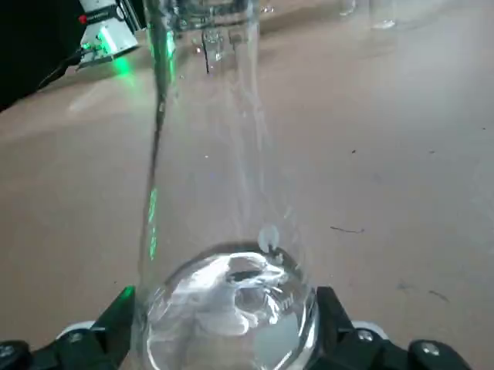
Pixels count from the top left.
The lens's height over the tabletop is 15 cm.
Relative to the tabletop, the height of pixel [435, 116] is 0 cm.
